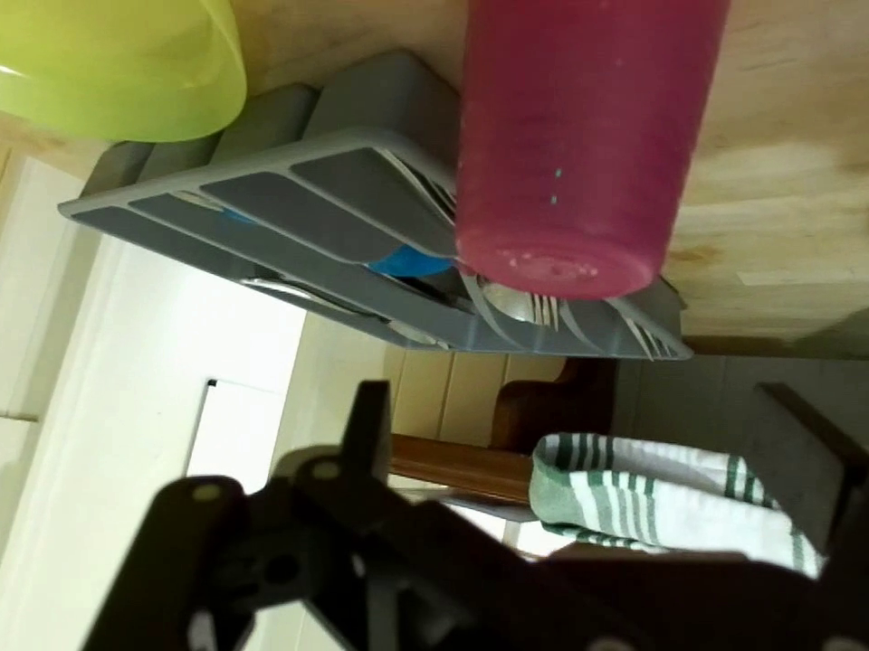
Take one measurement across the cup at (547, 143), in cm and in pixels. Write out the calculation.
Actual size ≈ 6.0 cm
Edges: (459, 139), (694, 152)
Size in the image = √((694 - 459)² + (152 - 139)²) = 235 px
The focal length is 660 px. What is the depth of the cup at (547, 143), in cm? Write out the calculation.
Distance from the camera = focal length × actual size / size in the image = 660 × 6.0 / 235 = 16.9 cm
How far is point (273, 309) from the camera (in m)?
1.952
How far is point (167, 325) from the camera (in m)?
1.733
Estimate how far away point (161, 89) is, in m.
0.285
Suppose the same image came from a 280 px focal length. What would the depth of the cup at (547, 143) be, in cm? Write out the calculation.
Distance from the camera = focal length × actual size / size in the image = 280 × 6.0 / 235 = 7.1 cm
